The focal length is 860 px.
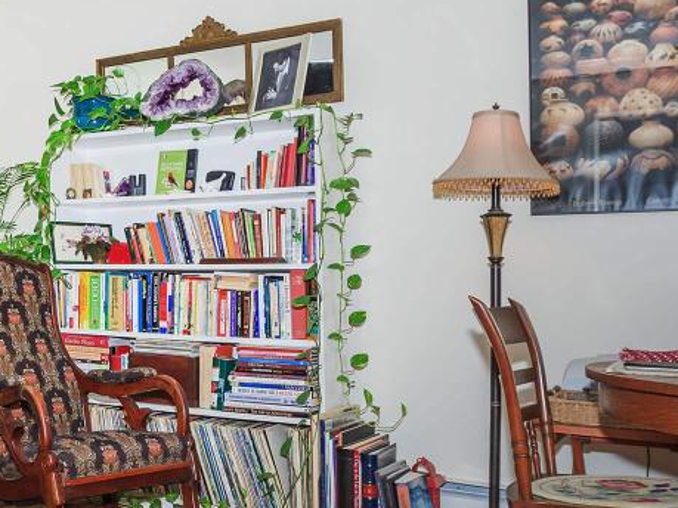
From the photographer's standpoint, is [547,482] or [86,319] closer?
[547,482]

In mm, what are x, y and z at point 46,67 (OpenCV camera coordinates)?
(-1518, -966, 4362)

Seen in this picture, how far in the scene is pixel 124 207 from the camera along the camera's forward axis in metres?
3.82

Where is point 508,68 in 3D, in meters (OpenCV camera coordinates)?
(0.61, -0.69, 3.51)

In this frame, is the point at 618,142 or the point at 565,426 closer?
the point at 565,426

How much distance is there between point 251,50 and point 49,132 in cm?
118

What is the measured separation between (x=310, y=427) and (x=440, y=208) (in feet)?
3.32

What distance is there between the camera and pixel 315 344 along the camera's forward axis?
331 centimetres

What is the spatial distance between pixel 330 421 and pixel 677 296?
127cm

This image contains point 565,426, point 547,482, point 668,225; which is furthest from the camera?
point 668,225

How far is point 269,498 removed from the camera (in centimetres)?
336

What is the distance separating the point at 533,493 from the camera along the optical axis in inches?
81.4

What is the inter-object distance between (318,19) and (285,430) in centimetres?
174

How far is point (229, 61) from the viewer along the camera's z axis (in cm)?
391

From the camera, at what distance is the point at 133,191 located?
384 centimetres

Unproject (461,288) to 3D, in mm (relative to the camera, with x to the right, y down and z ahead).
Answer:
(454, 145, 3504)

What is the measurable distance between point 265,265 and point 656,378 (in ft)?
5.83

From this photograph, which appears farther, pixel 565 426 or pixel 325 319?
pixel 325 319

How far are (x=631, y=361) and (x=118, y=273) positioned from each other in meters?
2.16

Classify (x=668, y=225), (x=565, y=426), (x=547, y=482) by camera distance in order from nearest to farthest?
(x=547, y=482) < (x=565, y=426) < (x=668, y=225)

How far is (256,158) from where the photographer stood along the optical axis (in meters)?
3.64

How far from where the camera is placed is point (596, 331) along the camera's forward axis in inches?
131

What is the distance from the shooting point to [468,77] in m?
3.56
